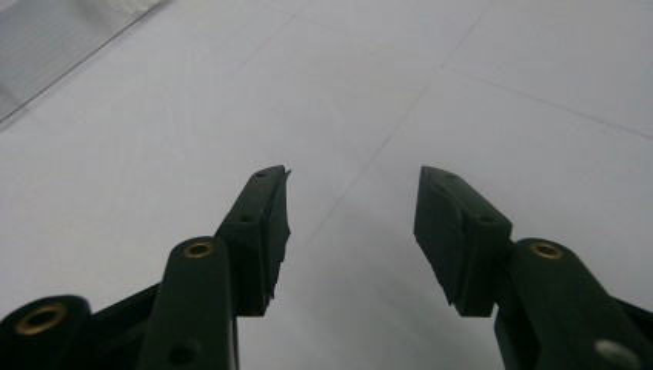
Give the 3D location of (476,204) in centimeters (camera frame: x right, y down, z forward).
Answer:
(3.6, 0.5, 7.9)

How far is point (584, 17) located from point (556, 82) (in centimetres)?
6.0

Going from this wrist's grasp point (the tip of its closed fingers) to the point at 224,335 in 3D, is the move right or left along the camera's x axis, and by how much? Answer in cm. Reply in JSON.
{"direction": "left", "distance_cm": 2.4}

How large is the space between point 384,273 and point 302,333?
0.143 feet

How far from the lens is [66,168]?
8.30 inches

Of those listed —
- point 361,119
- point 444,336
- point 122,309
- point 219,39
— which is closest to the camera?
point 122,309

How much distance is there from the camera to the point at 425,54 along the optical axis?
0.694 ft

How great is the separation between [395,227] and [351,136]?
5.9 centimetres

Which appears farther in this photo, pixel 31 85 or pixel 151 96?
pixel 31 85

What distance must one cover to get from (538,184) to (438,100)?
0.226 ft

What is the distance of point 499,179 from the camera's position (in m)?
0.16

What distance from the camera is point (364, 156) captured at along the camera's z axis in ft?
0.59

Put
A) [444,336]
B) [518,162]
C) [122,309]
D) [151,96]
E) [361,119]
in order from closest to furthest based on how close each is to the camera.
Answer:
[122,309]
[444,336]
[518,162]
[361,119]
[151,96]

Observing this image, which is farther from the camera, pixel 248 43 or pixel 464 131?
pixel 248 43

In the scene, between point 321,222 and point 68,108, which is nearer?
point 321,222

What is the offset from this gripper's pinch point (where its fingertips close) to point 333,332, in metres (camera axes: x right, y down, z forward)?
(-0.006, 0.055, 0.028)

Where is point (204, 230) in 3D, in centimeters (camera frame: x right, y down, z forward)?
(-6.3, 2.4, 17.3)

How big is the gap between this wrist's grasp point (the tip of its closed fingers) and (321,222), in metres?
0.06

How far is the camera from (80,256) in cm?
17.8

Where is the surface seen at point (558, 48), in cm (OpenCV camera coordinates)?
(13.8, -8.1, 19.8)

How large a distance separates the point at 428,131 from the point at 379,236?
0.07 m

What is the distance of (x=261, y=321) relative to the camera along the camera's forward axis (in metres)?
0.15

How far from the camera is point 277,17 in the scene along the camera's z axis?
10.02 inches

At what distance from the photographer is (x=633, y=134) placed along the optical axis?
163 millimetres

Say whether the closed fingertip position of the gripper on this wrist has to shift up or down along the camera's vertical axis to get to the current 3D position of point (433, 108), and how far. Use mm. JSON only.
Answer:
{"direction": "up", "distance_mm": 50}

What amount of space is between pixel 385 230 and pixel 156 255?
11.7 cm

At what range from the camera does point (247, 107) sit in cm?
21.3
